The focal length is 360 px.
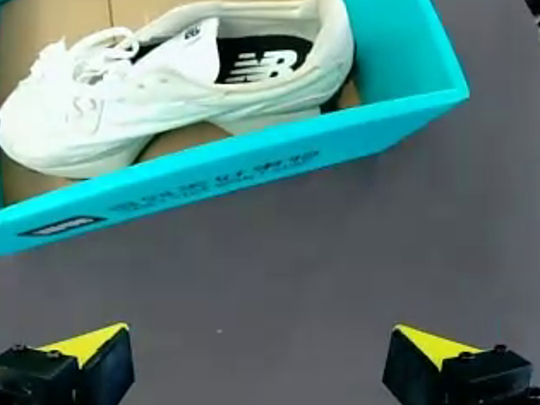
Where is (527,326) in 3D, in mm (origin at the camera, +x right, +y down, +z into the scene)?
(292, 141, 316)

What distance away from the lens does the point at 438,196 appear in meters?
0.318

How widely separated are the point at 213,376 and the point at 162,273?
102 mm

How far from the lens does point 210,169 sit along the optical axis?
185 millimetres

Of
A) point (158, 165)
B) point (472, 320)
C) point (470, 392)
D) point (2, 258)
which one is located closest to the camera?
point (470, 392)

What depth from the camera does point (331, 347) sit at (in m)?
0.299

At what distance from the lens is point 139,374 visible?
28.4cm

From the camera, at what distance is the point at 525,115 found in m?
0.338

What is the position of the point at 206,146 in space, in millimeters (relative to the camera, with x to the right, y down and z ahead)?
(-29, -26, 163)

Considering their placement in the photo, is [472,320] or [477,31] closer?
[472,320]

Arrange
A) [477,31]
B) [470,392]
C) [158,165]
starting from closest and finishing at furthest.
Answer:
[470,392] < [158,165] < [477,31]

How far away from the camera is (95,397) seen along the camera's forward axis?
80 mm

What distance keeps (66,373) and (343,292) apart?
26.4cm

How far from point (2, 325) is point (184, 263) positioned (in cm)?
21.0

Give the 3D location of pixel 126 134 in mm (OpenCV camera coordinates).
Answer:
(-96, -45, 224)

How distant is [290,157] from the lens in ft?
0.714

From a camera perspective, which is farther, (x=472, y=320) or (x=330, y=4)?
(x=472, y=320)

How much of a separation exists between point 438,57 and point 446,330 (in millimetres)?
254

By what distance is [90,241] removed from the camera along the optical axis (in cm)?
29.1

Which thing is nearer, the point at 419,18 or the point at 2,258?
the point at 419,18

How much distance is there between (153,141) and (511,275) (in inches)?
15.09

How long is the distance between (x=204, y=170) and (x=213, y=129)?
0.127m

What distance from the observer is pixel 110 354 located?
0.302 ft
